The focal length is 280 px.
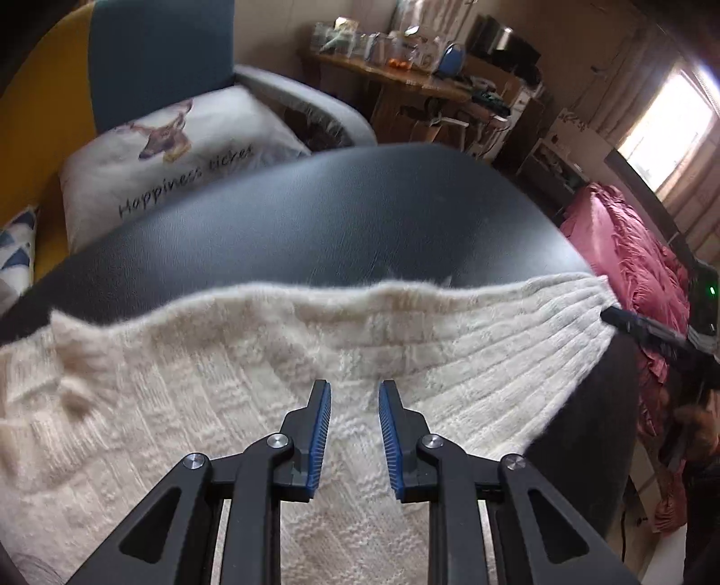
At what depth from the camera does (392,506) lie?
0.120 m

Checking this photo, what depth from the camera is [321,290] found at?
18.1 cm

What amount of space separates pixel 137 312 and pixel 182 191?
360mm

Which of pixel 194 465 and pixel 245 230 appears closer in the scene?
pixel 194 465

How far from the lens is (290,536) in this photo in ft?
0.330

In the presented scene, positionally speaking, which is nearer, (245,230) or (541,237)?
(245,230)

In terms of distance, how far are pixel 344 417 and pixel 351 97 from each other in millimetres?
1297

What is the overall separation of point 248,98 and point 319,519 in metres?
0.707

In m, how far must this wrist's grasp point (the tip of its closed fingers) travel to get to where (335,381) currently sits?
0.020

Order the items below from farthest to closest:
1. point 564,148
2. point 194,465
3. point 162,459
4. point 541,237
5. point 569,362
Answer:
point 564,148, point 541,237, point 569,362, point 162,459, point 194,465

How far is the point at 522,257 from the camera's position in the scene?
0.279 meters

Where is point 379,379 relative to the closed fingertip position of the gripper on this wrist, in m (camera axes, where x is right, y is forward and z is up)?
(0.015, 0.024, -0.003)

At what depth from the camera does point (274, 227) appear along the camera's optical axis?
0.206 m

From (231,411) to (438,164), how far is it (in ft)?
1.269

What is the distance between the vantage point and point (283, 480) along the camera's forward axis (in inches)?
2.58

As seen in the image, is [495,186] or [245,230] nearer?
[245,230]

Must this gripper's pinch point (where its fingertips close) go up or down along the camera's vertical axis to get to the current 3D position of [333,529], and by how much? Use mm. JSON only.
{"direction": "down", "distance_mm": 74}

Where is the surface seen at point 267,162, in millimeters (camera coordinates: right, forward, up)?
(-170, 472, 299)

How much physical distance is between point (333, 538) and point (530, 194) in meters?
2.429

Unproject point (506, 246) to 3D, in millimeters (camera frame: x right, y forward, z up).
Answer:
(176, 279, 76)

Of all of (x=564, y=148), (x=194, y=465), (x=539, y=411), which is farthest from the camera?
(x=564, y=148)

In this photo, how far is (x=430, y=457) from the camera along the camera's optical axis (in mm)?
72

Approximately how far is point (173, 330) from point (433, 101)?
4.095 feet

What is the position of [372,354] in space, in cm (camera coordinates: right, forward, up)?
(1.1, 16.1, -2.5)

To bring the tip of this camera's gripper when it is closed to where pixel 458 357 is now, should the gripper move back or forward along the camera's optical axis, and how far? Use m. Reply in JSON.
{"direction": "forward", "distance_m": 0.049}

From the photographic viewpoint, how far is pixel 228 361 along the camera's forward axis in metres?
0.137

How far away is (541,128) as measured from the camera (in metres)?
1.474
